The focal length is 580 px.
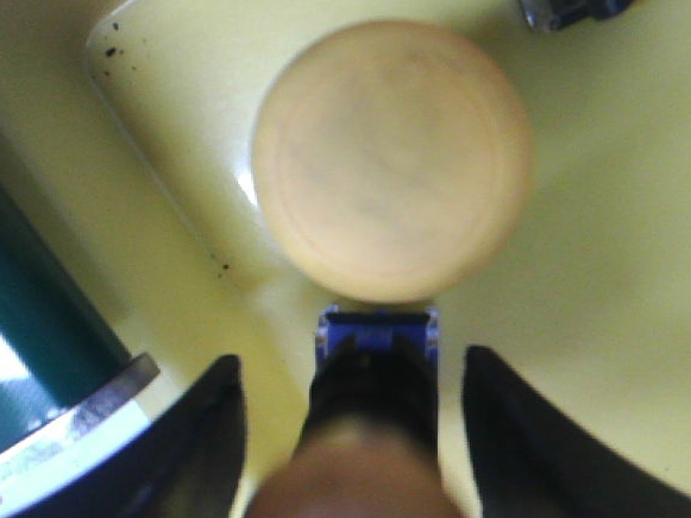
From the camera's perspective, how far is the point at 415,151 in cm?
7.6

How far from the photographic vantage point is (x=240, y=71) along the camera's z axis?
0.493 feet

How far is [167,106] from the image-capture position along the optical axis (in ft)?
0.51

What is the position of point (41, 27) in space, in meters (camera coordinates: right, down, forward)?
(-0.071, -0.054, 0.137)

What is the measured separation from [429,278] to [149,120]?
0.10 metres

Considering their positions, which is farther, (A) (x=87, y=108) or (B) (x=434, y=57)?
(A) (x=87, y=108)

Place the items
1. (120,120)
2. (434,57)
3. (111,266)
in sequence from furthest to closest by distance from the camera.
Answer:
(120,120) > (111,266) > (434,57)

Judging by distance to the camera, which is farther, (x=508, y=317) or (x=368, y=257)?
(x=508, y=317)

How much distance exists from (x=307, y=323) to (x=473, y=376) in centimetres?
6.7

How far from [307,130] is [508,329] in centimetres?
10.3

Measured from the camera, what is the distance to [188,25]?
0.488 feet

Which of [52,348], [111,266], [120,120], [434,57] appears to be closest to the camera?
[434,57]

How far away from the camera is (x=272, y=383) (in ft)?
0.54

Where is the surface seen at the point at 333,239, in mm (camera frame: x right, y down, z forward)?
(-2, -3, 80)

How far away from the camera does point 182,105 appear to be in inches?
6.05

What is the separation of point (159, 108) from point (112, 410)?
83 mm

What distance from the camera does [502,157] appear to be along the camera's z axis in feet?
0.25

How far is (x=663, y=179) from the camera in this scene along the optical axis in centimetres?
14.5

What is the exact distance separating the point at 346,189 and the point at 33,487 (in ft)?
0.48

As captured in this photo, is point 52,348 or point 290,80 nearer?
point 290,80

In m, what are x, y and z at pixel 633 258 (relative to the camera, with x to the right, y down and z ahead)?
(0.074, 0.000, 0.151)

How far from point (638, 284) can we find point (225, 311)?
0.357 feet

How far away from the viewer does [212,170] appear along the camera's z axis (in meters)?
0.16
